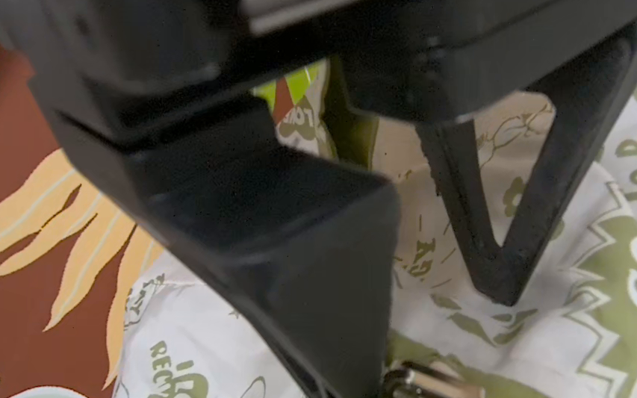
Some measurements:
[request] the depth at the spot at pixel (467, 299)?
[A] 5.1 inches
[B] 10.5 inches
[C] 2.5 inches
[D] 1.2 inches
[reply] A
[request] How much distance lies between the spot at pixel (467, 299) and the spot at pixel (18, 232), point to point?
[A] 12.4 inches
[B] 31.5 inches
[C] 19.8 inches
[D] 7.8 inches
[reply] A
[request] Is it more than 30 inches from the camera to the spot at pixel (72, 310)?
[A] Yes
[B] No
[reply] B
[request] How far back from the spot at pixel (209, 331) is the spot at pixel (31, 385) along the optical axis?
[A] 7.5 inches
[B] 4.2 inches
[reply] B
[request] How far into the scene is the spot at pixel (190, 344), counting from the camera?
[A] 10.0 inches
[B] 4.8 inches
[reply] A
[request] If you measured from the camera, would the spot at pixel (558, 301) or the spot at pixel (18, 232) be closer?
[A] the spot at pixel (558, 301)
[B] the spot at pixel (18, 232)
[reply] A
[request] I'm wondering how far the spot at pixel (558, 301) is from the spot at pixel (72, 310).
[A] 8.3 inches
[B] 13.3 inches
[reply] B
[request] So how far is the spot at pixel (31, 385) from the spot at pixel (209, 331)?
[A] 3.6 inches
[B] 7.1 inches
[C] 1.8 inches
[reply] B
